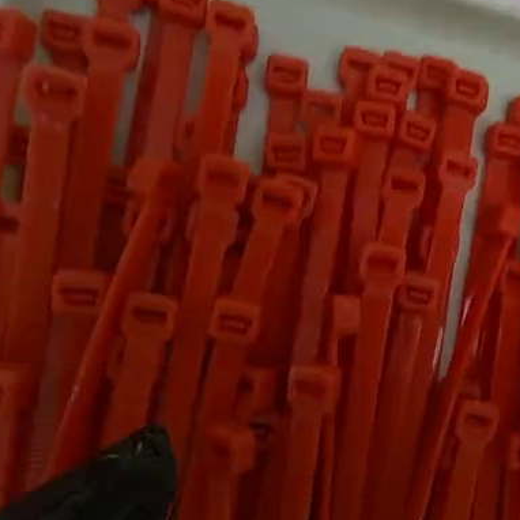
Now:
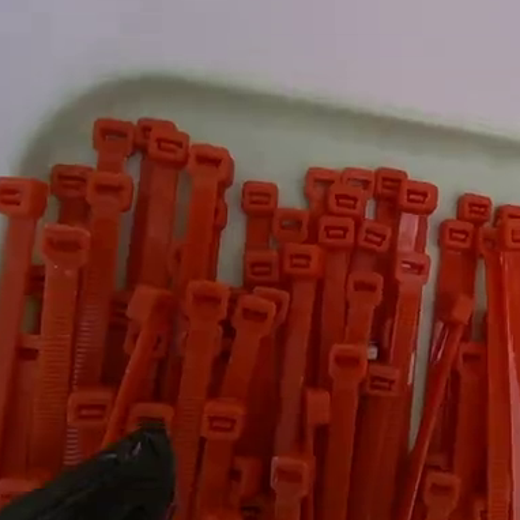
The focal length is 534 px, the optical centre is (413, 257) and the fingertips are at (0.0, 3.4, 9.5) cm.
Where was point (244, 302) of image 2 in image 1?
[265, 187]
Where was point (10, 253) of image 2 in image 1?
out of view
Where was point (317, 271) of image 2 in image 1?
[352, 159]
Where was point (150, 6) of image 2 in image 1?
out of view
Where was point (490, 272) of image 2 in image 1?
out of view
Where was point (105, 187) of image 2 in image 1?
[106, 37]
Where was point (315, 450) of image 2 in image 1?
[340, 363]
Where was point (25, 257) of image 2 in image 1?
[5, 110]
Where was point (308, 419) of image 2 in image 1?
[333, 327]
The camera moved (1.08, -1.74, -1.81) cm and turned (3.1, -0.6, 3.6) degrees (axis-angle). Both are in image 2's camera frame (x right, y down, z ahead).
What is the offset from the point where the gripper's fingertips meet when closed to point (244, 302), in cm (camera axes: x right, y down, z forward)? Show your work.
Same point in image 1: (265, 187)
Lens distortion: small
Corrected for the turn = (265, 187) rotated by (-3.1, 0.6, -3.6) degrees = (269, 226)
Shift in y = 226 - 302 = -76 px
Pixels from centre = 226 - 257 = -31 px
Depth = (focal length · move down - pixels from centre · move ahead) / shift = (534 · (-1.74) - (-31) · (-1.81)) / (-76) = (-929.16 - 56.11) / (-76) = -985.27 / (-76) = 13.0 cm
Right of the camera = (x - centre x) · depth / focal length = (244 - 413) · 13.0 / 534 = -4.1 cm
Down from the camera = (y - centre y) · depth / focal length = (302 - 257) · 13.0 / 534 = 1.1 cm
From the fingertips = (right, down, depth) - fingertips = (-4.1, 1.1, 13.0) - (0.0, 3.4, 9.5) = (-4.1, -2.3, 3.5) cm
Between the fingers? no
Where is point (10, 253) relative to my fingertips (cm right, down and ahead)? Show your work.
Same point in image 1: out of view, so can't triangulate
Depth by eye ≈ 11.7 cm
Right of the camera ≈ -9.0 cm
Down from the camera ≈ -0.1 cm
From the fingertips = (right, down, depth) - fingertips = (-9.0, -0.1, 11.7) - (0.0, 3.4, 9.5) = (-9.0, -3.5, 2.2) cm
Between the fingers? no
